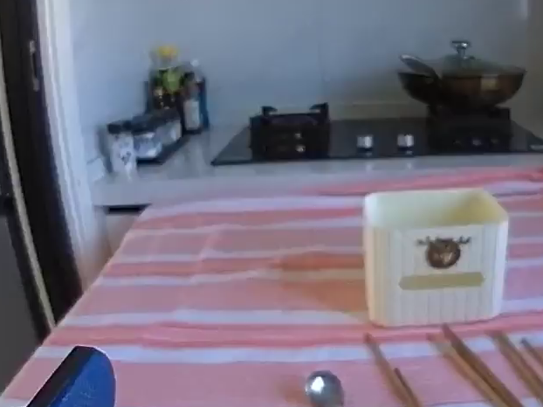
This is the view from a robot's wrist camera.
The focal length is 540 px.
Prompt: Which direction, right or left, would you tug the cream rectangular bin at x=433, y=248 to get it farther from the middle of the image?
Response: right

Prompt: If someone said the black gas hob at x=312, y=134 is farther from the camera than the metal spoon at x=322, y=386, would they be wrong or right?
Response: right

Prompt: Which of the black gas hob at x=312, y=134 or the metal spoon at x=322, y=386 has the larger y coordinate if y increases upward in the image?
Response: the black gas hob

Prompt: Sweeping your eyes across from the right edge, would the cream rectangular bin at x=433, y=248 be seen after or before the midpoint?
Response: before

